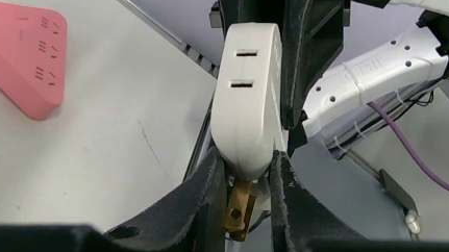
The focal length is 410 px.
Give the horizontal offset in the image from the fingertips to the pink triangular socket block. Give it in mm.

253 millimetres left

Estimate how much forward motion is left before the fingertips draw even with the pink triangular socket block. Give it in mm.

~229 millimetres

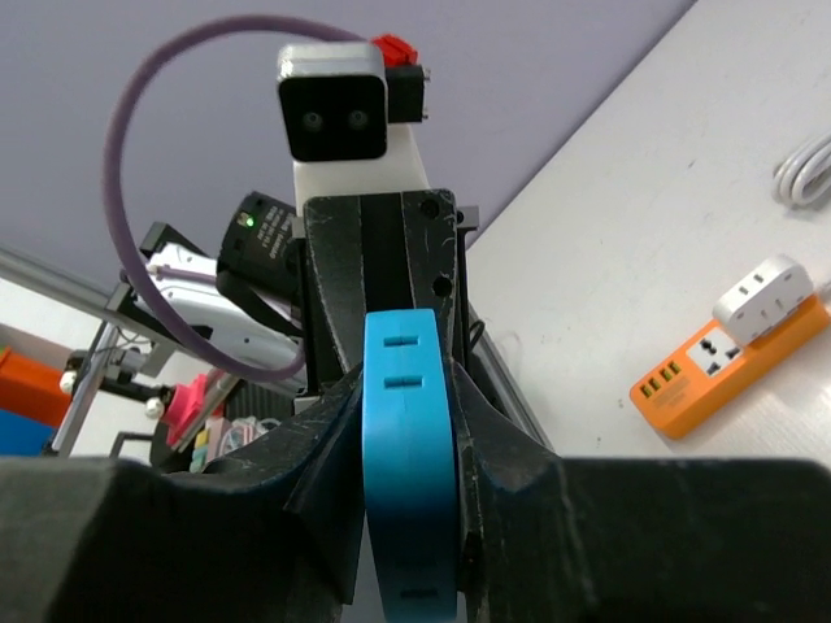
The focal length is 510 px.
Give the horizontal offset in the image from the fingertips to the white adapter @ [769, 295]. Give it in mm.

250 millimetres right

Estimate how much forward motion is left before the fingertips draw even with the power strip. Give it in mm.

~147 millimetres

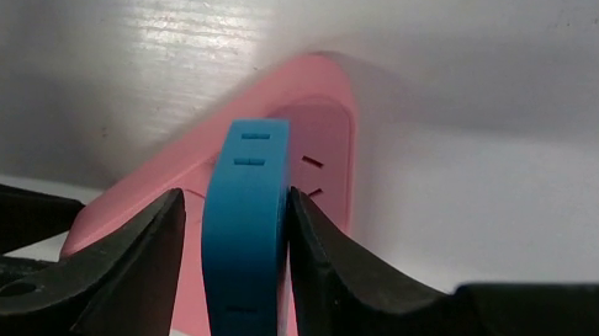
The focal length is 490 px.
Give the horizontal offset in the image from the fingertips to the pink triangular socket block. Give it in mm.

24 millimetres right

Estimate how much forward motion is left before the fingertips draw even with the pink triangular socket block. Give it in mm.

~30 millimetres

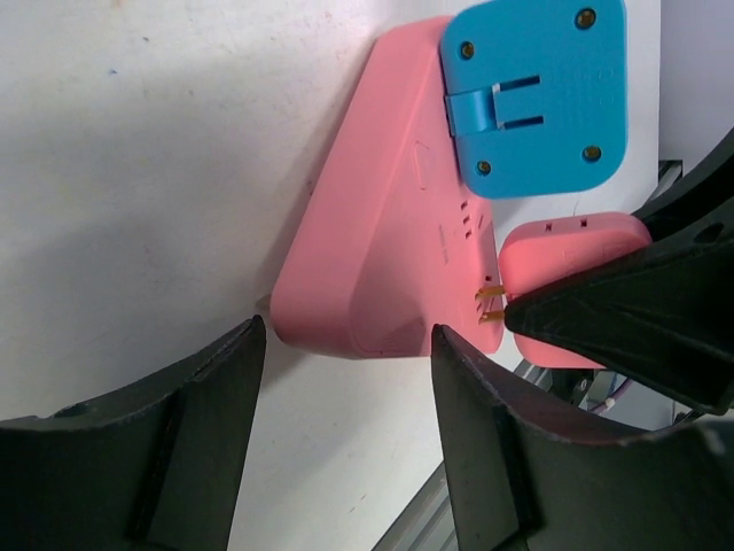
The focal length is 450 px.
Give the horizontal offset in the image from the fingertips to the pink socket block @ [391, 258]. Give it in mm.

14 millimetres right

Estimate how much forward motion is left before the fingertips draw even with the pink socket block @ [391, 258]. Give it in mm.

~9 millimetres

